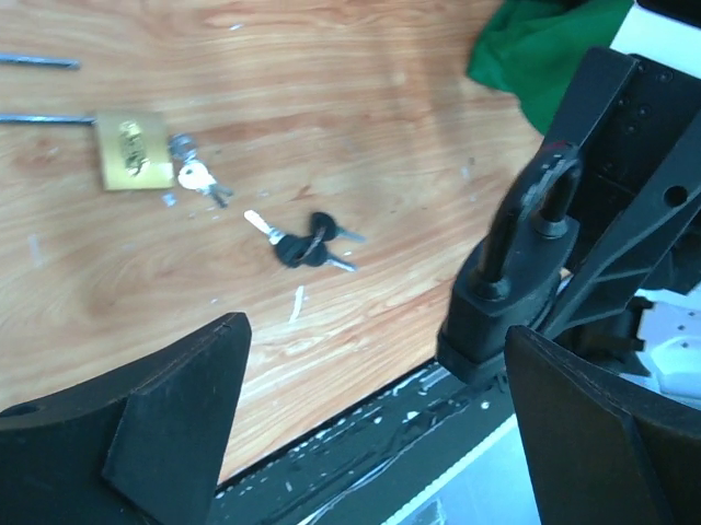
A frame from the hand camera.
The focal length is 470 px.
Of point (215, 473) and point (677, 366), the shallower in depth is point (215, 473).
The image puts point (136, 399) at a depth of 3 inches.
As for point (72, 247) and point (242, 60), the farther away is point (242, 60).
The camera is separated from point (230, 280) by 15 inches.
Measured point to point, point (136, 399) and point (215, 473) are 2 inches apart.
